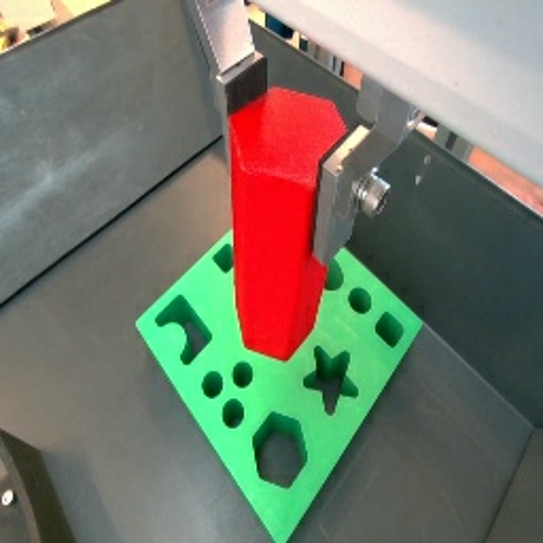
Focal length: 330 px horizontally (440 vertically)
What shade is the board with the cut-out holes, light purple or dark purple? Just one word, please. Green
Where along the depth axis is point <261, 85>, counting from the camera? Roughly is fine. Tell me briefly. Estimated at 0.14 meters.
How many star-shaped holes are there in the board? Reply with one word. One
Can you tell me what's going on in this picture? A metal gripper is holding a red hexagonal peg above a green board with holes of various shapes, inside a dark grey bin.
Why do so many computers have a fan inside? The fan moves air over hot parts to keep them from overheating.
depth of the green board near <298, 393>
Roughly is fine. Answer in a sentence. It's 0.34 meters away.
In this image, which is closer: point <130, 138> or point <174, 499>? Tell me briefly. Should be point <174, 499>.
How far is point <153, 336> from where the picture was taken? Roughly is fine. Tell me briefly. 0.37 meters or so.
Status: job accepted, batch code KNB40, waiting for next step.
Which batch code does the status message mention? Batch code KNB40
